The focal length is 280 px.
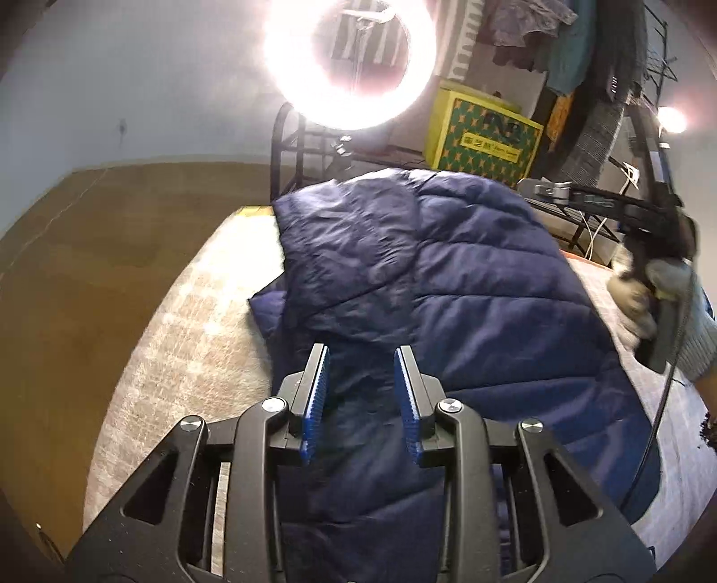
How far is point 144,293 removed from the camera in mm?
626

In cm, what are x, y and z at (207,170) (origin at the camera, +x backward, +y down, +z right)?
(-119.7, -59.1, -78.2)

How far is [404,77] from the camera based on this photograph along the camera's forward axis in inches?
13.81

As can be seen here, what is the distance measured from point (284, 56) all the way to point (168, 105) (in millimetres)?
1356

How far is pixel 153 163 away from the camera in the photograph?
1.239m

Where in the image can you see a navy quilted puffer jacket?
[484,277]

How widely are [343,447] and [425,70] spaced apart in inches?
20.27

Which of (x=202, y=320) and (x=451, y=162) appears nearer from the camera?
(x=202, y=320)

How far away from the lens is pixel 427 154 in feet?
2.775

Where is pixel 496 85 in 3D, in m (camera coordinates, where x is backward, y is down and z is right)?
(-0.733, -0.740, 0.514)

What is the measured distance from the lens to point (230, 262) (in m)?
0.302

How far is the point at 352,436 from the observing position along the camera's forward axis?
0.490 feet

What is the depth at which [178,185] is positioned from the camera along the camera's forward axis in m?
1.067

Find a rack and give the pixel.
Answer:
[661,66]

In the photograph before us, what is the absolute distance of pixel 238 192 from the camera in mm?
1061

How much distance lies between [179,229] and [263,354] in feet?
2.902

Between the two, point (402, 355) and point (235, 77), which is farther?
point (235, 77)

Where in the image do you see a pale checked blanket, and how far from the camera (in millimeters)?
[187,358], 206 millimeters

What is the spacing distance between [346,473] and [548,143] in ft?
3.492

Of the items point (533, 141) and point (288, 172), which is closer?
point (533, 141)
